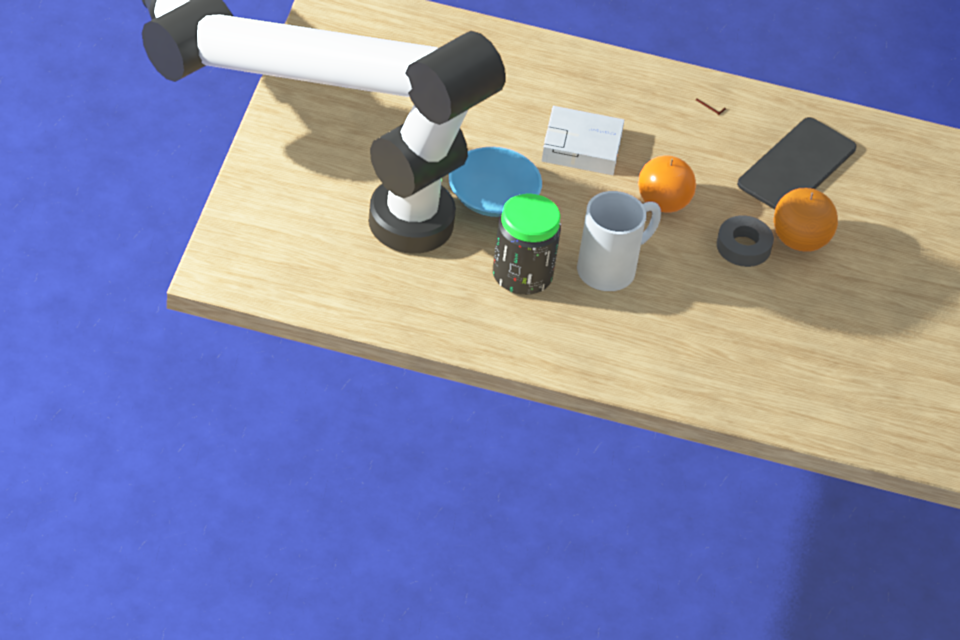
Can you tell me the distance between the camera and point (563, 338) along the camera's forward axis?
382.4 centimetres

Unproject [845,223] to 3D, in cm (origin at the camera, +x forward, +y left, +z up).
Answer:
(399.2, -43.4, 11.5)

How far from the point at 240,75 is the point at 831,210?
149.9cm

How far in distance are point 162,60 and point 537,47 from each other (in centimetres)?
53.0

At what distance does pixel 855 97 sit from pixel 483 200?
1.459 m

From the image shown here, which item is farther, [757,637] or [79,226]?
[79,226]

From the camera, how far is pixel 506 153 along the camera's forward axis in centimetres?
397.9

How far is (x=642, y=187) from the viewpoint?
12.951 feet

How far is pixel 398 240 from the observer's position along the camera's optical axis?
387.2 cm

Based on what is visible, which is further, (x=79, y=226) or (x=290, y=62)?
(x=79, y=226)

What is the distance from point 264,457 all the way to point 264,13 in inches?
35.70

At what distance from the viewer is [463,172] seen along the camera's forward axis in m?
3.966

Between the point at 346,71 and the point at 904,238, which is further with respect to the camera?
the point at 904,238

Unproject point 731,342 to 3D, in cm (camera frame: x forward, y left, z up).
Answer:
(384.5, -28.8, -2.6)

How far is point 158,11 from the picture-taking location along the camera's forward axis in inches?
153.20

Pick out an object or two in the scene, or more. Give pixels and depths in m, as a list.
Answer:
- phone (797, 162): 4.042 m
- box (582, 140): 4.006 m

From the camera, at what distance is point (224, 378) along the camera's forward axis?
4.756 meters

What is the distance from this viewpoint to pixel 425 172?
3798mm
